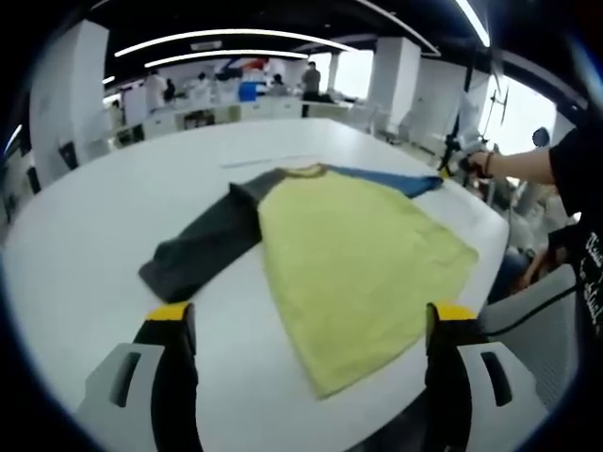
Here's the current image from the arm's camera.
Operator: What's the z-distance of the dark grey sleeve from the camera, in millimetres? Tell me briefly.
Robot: Roughly 251 mm.
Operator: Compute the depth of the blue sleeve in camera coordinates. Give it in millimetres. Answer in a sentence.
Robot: That's 494 mm.
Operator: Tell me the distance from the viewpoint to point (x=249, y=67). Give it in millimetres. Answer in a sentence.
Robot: It's roughly 4718 mm from the lens.
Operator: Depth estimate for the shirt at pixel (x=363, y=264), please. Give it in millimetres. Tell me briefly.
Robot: 265 mm, roughly.
